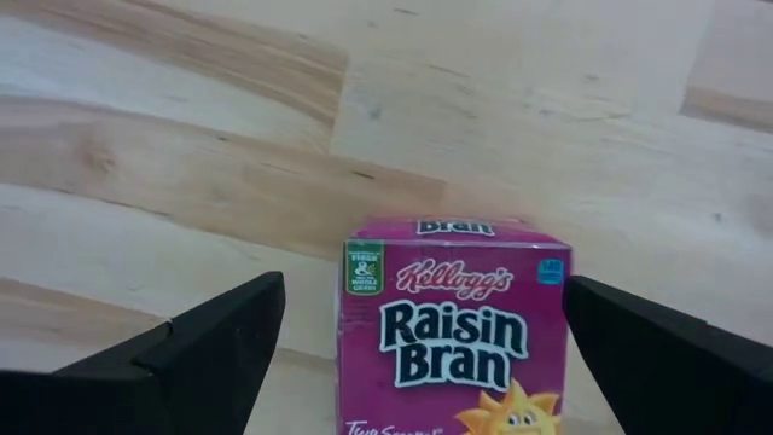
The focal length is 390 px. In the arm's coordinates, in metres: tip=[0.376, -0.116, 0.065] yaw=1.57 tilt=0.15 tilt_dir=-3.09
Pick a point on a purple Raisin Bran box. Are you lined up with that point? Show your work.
Purple Raisin Bran box: pixel (453, 326)
Going straight down, the gripper lands at: (422, 273)
Offset right in the image ≈ 0.010 m
Offset up in the image ≈ -0.018 m
Image right, in the arm's axes = (cos(yaw), sin(yaw)) = (cos(1.57), sin(1.57)) = (0.001, 1.000)
Image up, in the arm's axes = (-sin(yaw), cos(yaw)) = (-1.000, 0.001)
Move = offset right × image right + offset up × image up = 0.010 × (0.001, 1.000) + (-0.018) × (-1.000, 0.001) = (0.018, 0.010) m
New position = tip + move = (0.376, -0.116) + (0.018, 0.010) = (0.394, -0.106) m
Distance to move = √(0.018² + 0.010²) = 0.021 m
Lined up (within 0.02 m)? 0.021 ≥ 0.02, so no
